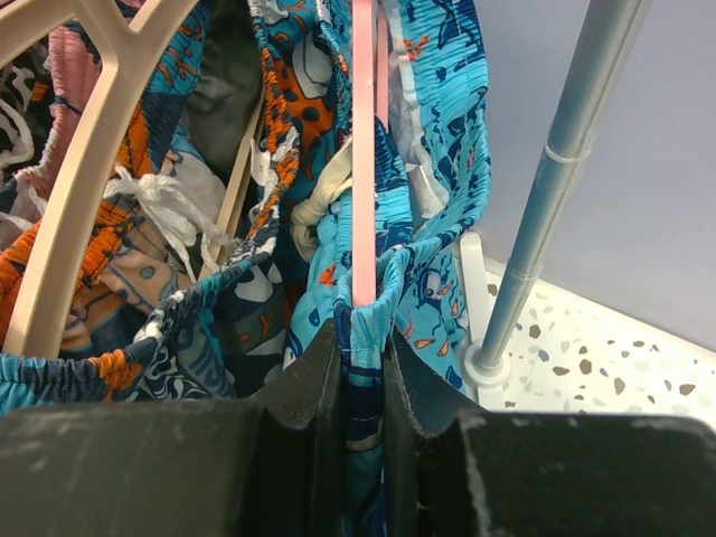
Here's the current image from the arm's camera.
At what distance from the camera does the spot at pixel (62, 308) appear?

About 5.6 in.

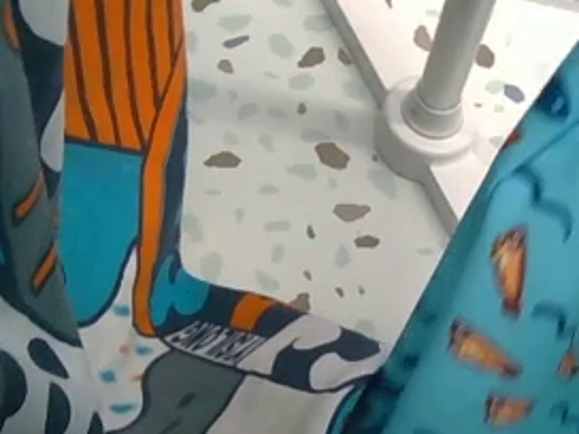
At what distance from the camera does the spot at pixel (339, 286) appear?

About 17.9 in.

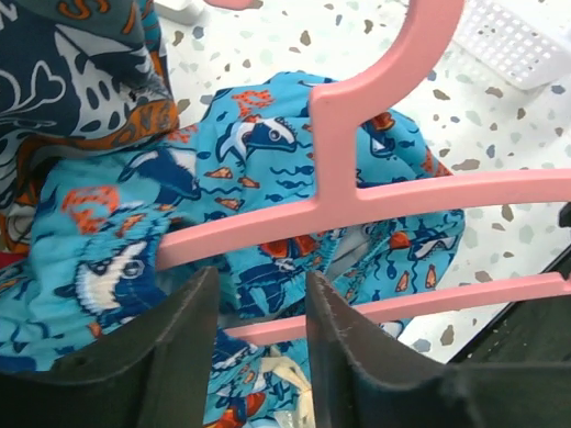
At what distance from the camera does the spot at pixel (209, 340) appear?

About 5.0 in.

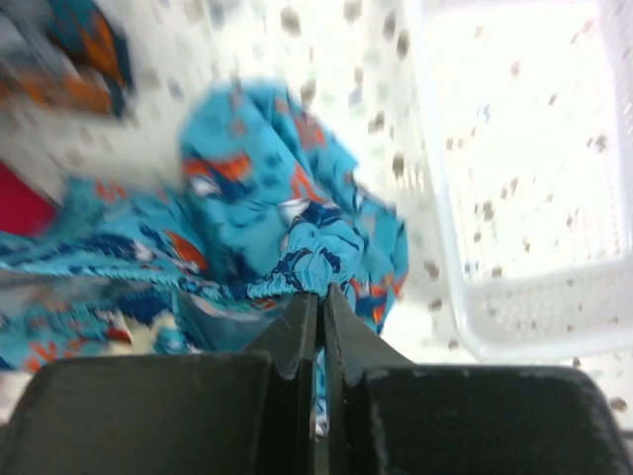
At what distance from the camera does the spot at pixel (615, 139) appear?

About 15.5 in.

